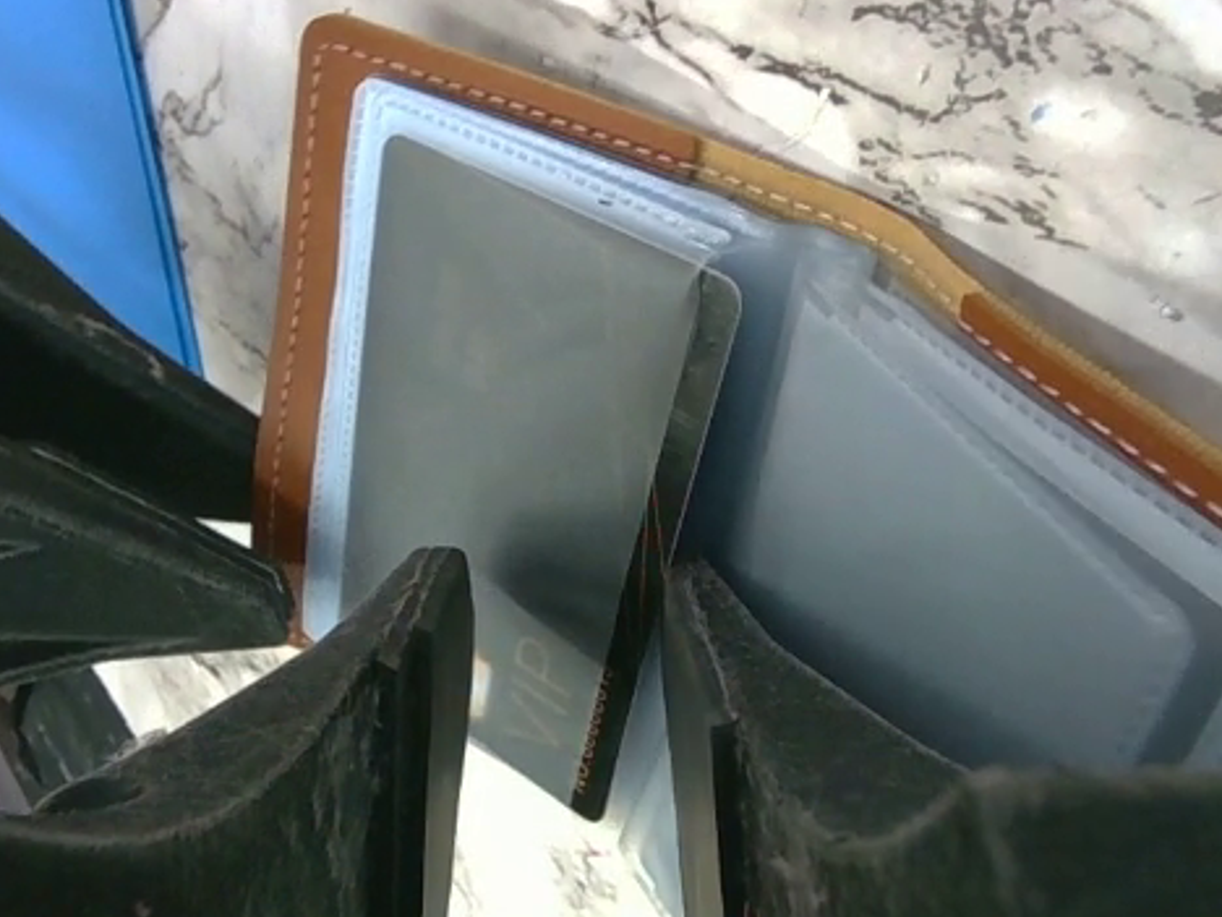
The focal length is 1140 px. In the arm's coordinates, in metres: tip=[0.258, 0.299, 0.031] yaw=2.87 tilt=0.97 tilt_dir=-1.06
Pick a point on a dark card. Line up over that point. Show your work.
Dark card: pixel (533, 398)
Going straight down, the gripper lands at: (562, 573)
Offset right in the image ≈ -0.002 m
Offset up in the image ≈ 0.023 m
Image right, in the arm's axes = (cos(yaw), sin(yaw)) = (cos(2.87), sin(2.87)) = (-0.963, 0.268)
Image up, in the arm's axes = (-sin(yaw), cos(yaw)) = (-0.268, -0.963)
Move = offset right × image right + offset up × image up = -0.002 × (-0.963, 0.268) + 0.023 × (-0.268, -0.963) = (-0.004, -0.023) m
Goal = tip + move = (0.258, 0.299) + (-0.004, -0.023) = (0.254, 0.276) m
Distance to move = √((-0.004)² + (-0.023)²) = 0.023 m
Lined up already (within 0.02 m)? 0.023 ≥ 0.02, so no
